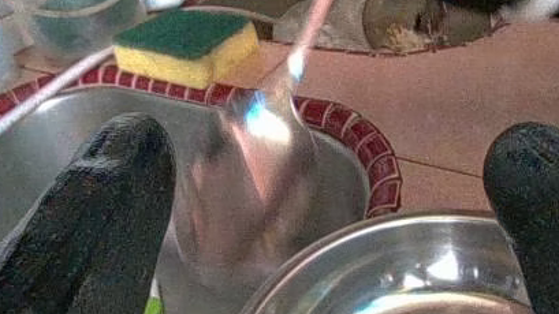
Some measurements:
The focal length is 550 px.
breadth of the yellow-green sponge: 105 mm.
